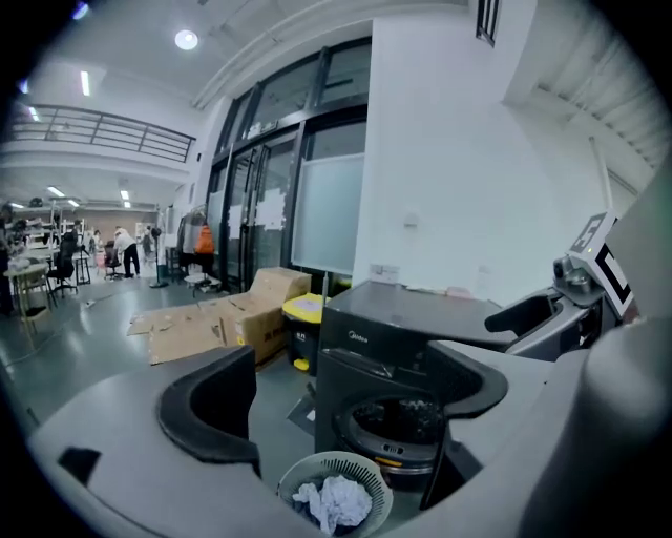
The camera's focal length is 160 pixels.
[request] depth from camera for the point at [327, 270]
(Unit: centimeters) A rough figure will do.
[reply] Close to 169 centimeters.
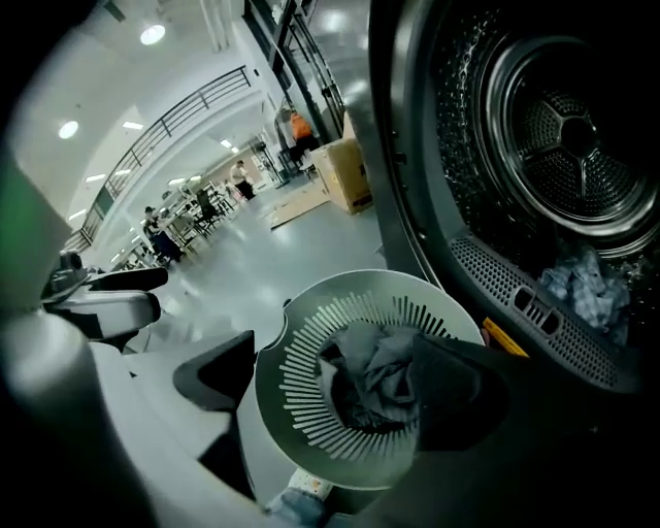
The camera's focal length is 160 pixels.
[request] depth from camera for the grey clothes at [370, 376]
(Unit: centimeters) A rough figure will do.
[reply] Close to 28 centimeters.
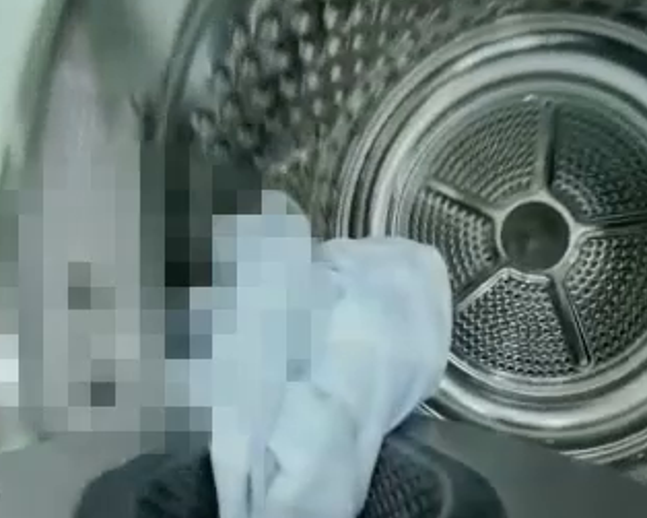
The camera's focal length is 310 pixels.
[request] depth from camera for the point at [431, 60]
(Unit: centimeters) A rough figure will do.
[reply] Close to 39 centimeters.
